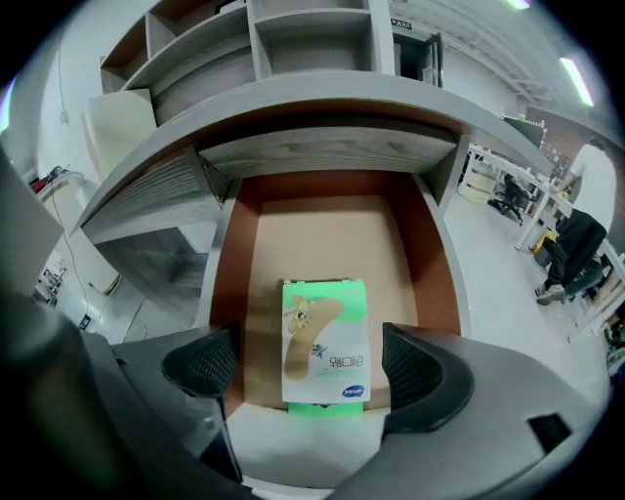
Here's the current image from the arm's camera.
closest to cam between the spot at (x=221, y=305) and the open wooden drawer at (x=321, y=240)? Use a full sentence.
Checking the spot at (x=221, y=305) against the open wooden drawer at (x=321, y=240), the one with less depth is the spot at (x=221, y=305).
Distance of the spot at (x=339, y=299) from the lens? Use a full sentence.
The spot at (x=339, y=299) has a depth from the camera of 118mm.
How much distance separates the camera from the spot at (x=313, y=241)? Use a full sentence.
From where the picture was taken, the spot at (x=313, y=241) is about 162mm away.
